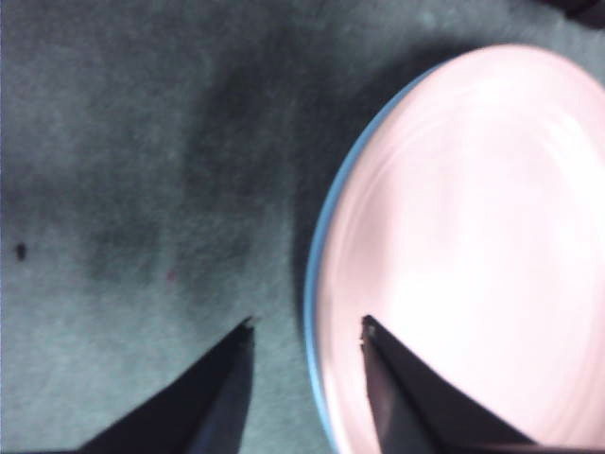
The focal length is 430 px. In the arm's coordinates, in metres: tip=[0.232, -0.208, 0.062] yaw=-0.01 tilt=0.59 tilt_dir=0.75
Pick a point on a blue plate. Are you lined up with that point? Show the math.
Blue plate: pixel (314, 256)
Spot straight below the gripper: (266, 311)
Offset right in the picture: about 0.008 m
Offset up in the picture: about 0.021 m
Picture right, in the arm's axes = (cos(yaw), sin(yaw)) = (cos(-0.01), sin(-0.01)) = (1.000, -0.010)
Picture up, in the arm's axes = (-sin(yaw), cos(yaw)) = (0.010, 1.000)
Move = offset right * picture right + offset up * picture up = 0.008 * (1.000, -0.010) + 0.021 * (0.010, 1.000) = (0.008, 0.021) m
Target = tip + move = (0.232, -0.208) + (0.008, 0.021) = (0.240, -0.187) m
Distance to move = sqrt(0.008^2 + 0.021^2) = 0.022 m
Lined up (within 0.02 m)? 0.022 >= 0.02, so no
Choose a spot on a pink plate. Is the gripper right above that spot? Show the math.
Pink plate: pixel (473, 237)
Spot straight below the gripper: (266, 311)
Offset right in the picture: about 0.091 m
Offset up in the picture: about 0.027 m
Picture right, in the arm's axes = (cos(yaw), sin(yaw)) = (cos(-0.01), sin(-0.01)) = (1.000, -0.010)
Picture up, in the arm's axes = (-sin(yaw), cos(yaw)) = (0.010, 1.000)
Move = offset right * picture right + offset up * picture up = 0.091 * (1.000, -0.010) + 0.027 * (0.010, 1.000) = (0.091, 0.026) m
Target = tip + move = (0.232, -0.208) + (0.091, 0.026) = (0.323, -0.182) m
Distance to move = sqrt(0.091^2 + 0.026^2) = 0.095 m
Lined up (within 0.02 m)? 0.095 >= 0.02, so no
